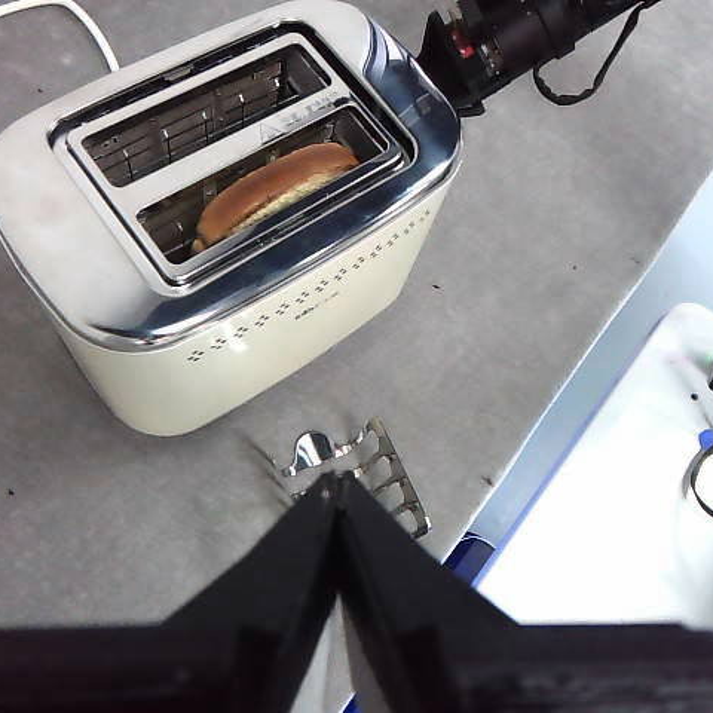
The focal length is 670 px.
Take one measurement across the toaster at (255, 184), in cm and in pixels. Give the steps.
True size ≈ 24.9 cm
Opposite edges: (48, 311), (427, 80)
Size in the image = √((427 - 48)² + (311 - 80)²) = 444 px
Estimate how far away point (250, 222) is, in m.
0.33
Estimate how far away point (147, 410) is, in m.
0.41
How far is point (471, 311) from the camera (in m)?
0.55
